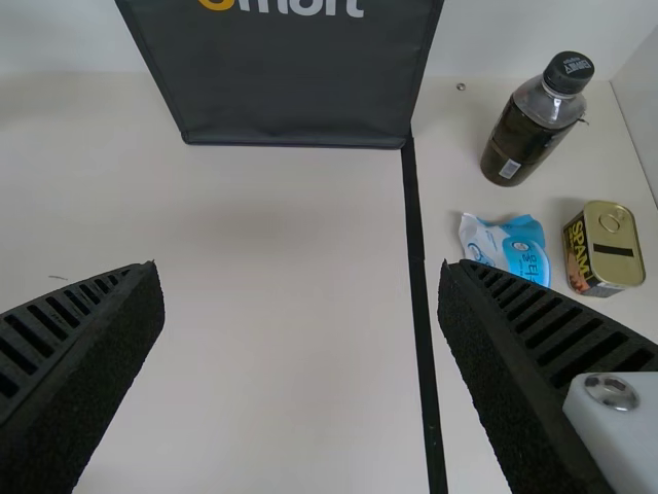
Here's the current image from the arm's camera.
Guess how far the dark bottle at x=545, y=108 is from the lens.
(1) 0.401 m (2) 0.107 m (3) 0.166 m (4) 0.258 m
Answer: 1
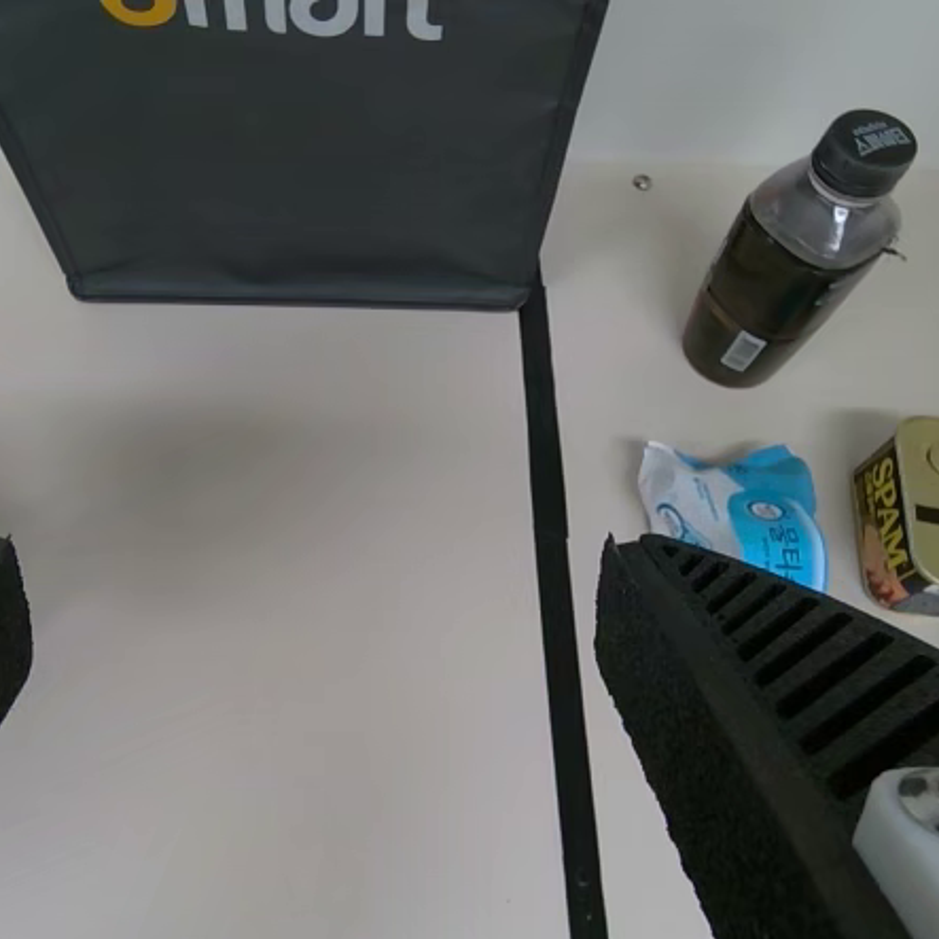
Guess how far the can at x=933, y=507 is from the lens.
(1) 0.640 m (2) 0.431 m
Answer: 2
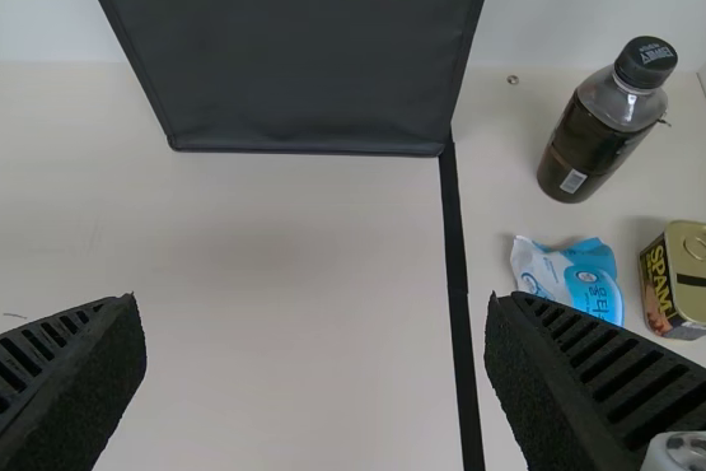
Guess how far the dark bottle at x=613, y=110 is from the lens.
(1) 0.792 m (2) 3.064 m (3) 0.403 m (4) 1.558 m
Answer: 3
